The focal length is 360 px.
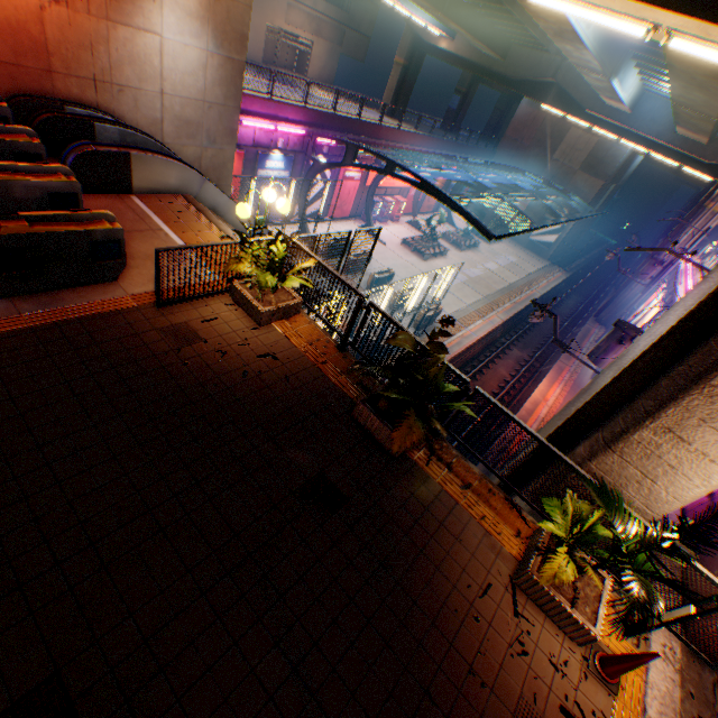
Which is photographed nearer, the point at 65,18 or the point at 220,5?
the point at 65,18

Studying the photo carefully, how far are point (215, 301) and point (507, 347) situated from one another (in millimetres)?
23269

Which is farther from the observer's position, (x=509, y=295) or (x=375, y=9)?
(x=375, y=9)

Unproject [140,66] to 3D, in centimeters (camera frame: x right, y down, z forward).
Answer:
(-677, -907, 1114)

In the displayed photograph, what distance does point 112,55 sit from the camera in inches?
415

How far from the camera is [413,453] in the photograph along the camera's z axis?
614 cm

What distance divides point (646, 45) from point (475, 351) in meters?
16.6

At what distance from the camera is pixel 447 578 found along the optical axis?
15.7ft

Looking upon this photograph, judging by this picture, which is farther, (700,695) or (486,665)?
(700,695)

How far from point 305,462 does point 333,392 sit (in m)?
1.59

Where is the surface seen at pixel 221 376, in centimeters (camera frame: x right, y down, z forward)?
(-228, 29, 596)

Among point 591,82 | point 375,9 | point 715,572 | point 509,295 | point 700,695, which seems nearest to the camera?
point 700,695

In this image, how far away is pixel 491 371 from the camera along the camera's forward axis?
23109mm

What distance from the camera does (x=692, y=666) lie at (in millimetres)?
5074

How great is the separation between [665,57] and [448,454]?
598 inches

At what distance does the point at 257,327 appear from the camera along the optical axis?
7156mm

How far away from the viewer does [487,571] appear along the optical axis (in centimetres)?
505

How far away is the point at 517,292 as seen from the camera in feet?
104

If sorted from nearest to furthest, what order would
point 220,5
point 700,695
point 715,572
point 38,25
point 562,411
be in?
1. point 700,695
2. point 715,572
3. point 562,411
4. point 38,25
5. point 220,5

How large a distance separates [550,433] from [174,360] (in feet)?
22.9

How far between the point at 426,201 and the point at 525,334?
714 inches

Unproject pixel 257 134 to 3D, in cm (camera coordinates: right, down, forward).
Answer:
(-559, -1237, 1975)

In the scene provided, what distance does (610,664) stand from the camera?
4.42m
